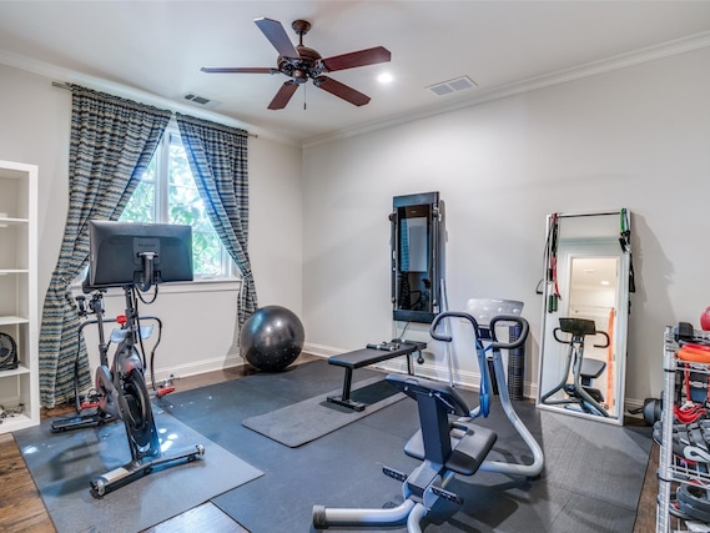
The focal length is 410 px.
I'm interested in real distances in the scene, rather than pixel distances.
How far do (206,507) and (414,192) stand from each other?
11.8ft

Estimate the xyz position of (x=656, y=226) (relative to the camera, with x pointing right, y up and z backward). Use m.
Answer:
(2.43, 0.32, -3.26)

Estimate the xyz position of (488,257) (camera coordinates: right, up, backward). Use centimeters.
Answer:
(136, 9, -413)

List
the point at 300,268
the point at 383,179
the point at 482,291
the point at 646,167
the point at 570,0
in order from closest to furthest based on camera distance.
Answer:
the point at 570,0, the point at 646,167, the point at 482,291, the point at 383,179, the point at 300,268

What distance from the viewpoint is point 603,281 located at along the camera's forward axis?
3.44 metres

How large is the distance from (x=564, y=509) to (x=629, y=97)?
319cm

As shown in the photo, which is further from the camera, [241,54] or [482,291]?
[482,291]

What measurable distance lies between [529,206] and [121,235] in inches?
134

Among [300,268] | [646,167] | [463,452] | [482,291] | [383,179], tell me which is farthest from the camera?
[300,268]

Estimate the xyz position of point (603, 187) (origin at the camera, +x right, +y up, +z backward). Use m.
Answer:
(2.14, 0.68, -3.50)

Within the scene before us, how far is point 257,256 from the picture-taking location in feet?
17.5

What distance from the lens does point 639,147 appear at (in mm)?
3335

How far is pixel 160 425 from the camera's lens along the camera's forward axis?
321 cm

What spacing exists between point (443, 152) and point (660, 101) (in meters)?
1.92

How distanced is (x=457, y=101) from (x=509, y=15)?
1.47 m

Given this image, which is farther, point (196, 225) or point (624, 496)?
point (196, 225)

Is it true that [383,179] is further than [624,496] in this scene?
Yes

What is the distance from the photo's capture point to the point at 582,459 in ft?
8.57

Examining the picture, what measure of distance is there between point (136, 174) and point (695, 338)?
4.58m

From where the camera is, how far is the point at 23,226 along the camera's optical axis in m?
3.28

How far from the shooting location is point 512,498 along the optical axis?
219cm

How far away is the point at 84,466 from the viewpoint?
2.57 meters

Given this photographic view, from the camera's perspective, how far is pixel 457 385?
431cm
